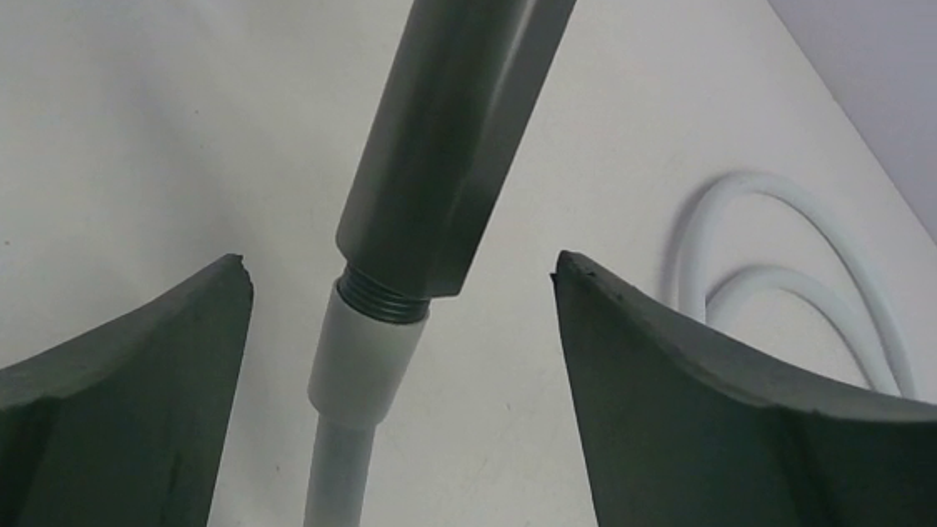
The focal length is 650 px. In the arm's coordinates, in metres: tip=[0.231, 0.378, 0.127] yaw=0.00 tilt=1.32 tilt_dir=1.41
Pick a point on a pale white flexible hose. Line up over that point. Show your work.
Pale white flexible hose: pixel (362, 352)
Spot straight below the gripper: (400, 254)
Error right in the image ≈ -0.008 m
Error up in the image ≈ -0.022 m
Image right, in the arm's axes = (cos(yaw), sin(yaw)) = (cos(0.00), sin(0.00)) = (1.000, 0.000)
Image up, in the arm's axes = (-sin(yaw), cos(yaw)) = (0.000, 1.000)
Move = error right · image right + error up · image up = -0.008 · (1.000, 0.000) + (-0.022) · (0.000, 1.000) = (-0.008, -0.022) m
Goal = tip + move = (0.231, 0.378) + (-0.008, -0.022) = (0.223, 0.356) m
Distance to move = √((-0.008)² + (-0.022)²) = 0.023 m
Already lined up (within 0.02 m)? 0.023 ≥ 0.02, so no
